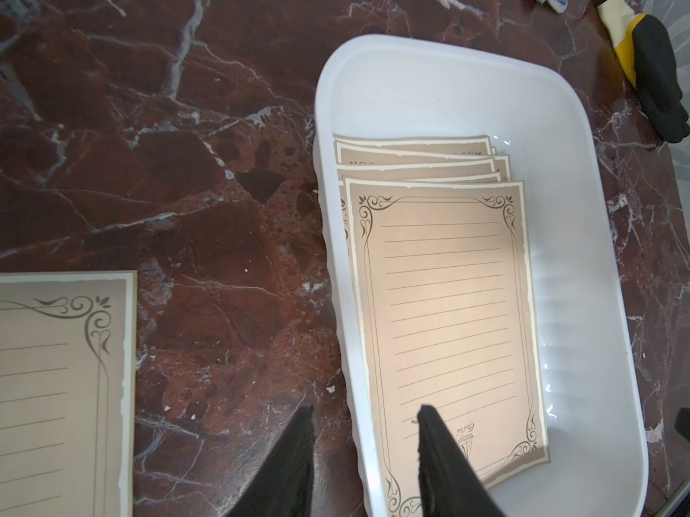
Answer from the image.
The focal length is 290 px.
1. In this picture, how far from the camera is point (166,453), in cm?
17.8 cm
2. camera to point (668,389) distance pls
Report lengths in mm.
374 mm
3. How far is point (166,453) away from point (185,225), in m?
0.127 m
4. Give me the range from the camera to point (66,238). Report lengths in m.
0.172 m
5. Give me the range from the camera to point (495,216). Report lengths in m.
0.276 m
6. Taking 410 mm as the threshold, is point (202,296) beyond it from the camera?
no
